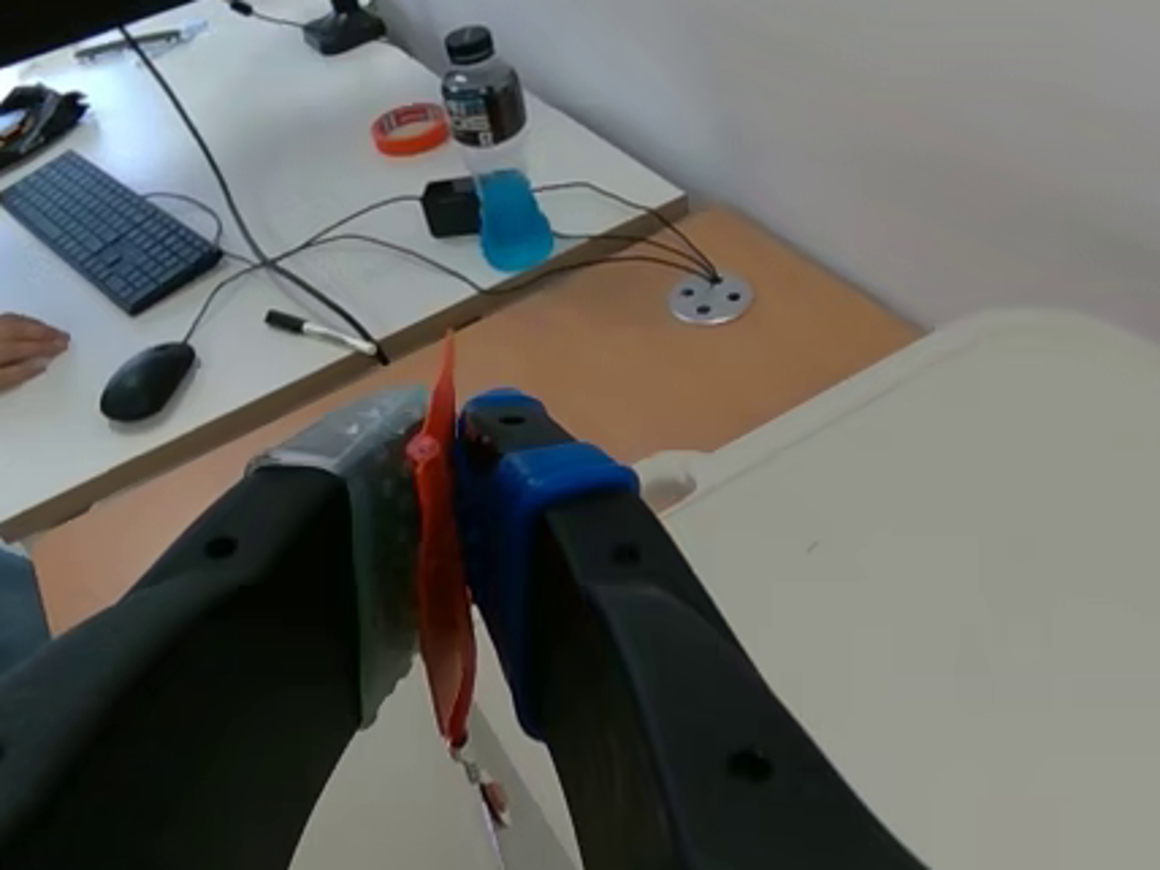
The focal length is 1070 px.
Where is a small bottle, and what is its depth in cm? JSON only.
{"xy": [483, 93], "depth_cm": 90.7}
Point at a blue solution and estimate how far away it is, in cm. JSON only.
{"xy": [516, 229], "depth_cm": 101.8}
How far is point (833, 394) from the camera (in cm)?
51.7
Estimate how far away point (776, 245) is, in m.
1.001
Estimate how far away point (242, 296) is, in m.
1.074
